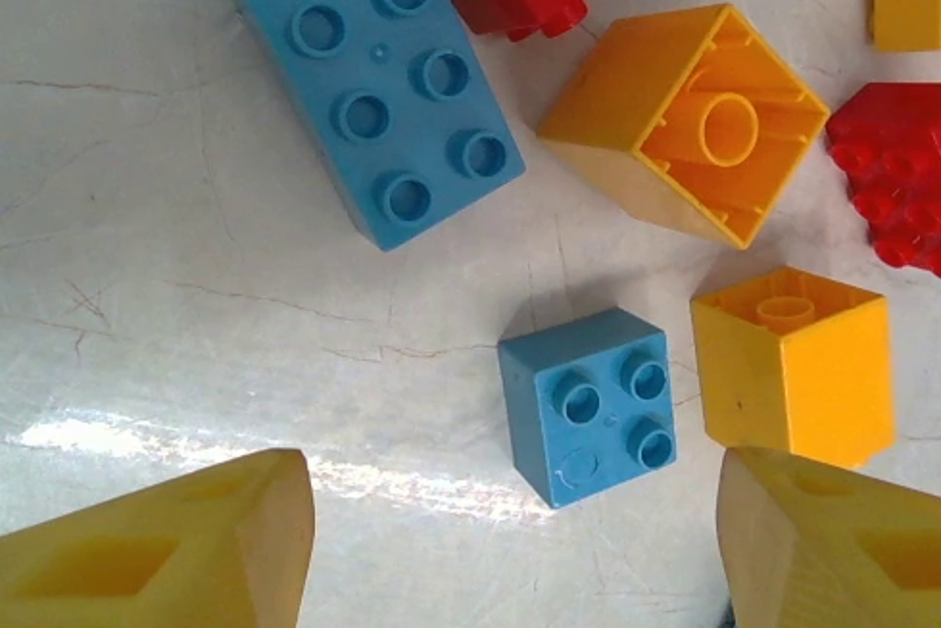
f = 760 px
For someone facing the camera, would it be right to tell them the yellow-orange brick at x=794, y=365 is on their right compared to the small blue brick at x=586, y=404? Answer: no
Which would be the incorrect pick if the instruction was 'take the one on the right in this view', the yellow-orange brick at x=794, y=365 or the small blue brick at x=586, y=404? Answer: the small blue brick
